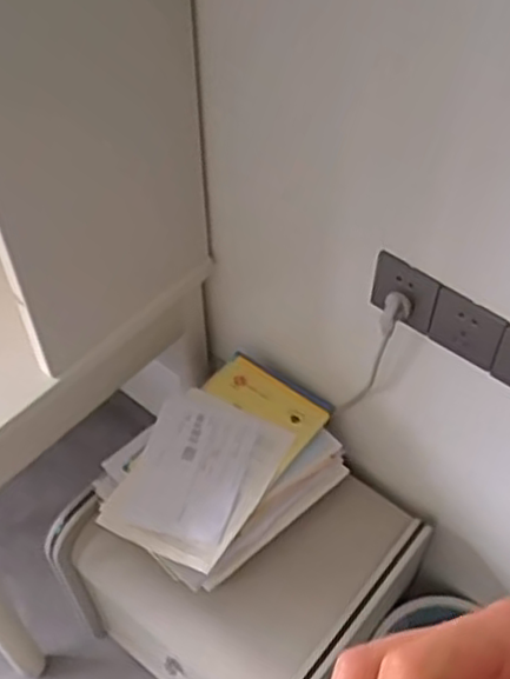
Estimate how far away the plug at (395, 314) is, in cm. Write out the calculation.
Opposite edges: (399, 291), (387, 338)
Actual size ≈ 5.7 cm
Size in pixels = sqrt((399 - 387)^2 + (338 - 291)^2) = 49 px
Focal length ≈ 790 px
Distance from the camera = focal length * actual size / size in pixels = 790 * 5.7 / 49 = 91.9 cm
